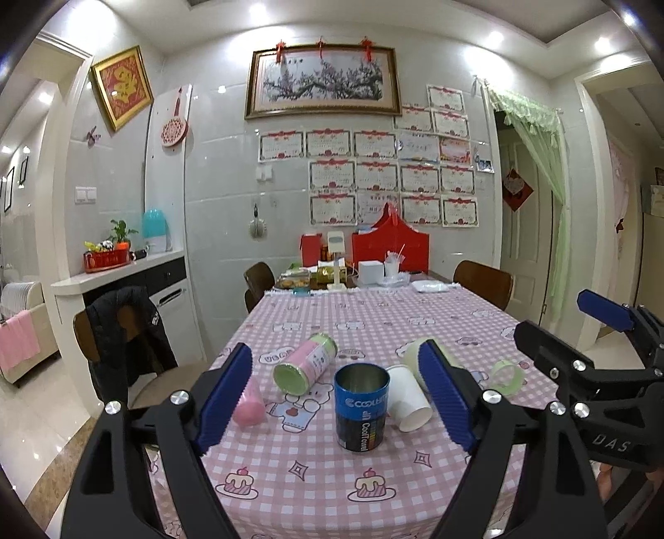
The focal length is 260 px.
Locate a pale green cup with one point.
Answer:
[415,353]

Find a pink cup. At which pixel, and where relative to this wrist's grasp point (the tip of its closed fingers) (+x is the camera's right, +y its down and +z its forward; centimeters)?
(248,404), offset (-11.8, 14.4, 18.2)

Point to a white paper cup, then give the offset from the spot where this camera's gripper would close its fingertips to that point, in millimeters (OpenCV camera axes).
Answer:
(409, 398), offset (103, 130, 179)

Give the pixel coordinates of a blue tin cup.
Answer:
(361,408)

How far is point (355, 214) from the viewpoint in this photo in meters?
1.457

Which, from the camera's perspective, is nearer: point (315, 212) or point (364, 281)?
point (364, 281)

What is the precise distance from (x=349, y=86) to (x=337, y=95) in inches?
4.23

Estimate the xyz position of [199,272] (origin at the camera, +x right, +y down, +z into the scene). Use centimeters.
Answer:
(-87.2, -2.9, 150.6)

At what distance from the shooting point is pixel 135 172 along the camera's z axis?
3.956 feet

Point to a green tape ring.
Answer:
(507, 375)

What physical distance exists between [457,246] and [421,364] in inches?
63.34

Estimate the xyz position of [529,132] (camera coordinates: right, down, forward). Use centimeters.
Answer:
(149.9, -110.6, 128.0)

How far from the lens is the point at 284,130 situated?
1333 millimetres

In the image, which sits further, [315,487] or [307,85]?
[307,85]

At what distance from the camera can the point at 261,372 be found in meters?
0.467

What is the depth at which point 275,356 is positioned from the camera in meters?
0.534

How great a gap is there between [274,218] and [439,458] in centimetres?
142.1

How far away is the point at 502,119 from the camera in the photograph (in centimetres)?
134.2

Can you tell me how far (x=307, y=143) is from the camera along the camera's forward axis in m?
1.358

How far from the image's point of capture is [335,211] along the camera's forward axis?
4.763ft

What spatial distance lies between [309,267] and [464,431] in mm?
1243

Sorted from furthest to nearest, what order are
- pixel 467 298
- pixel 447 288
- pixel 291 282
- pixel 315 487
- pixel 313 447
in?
pixel 291 282 → pixel 447 288 → pixel 467 298 → pixel 313 447 → pixel 315 487

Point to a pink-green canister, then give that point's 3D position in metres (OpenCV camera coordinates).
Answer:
(305, 365), at (-0.046, 0.144, 0.399)
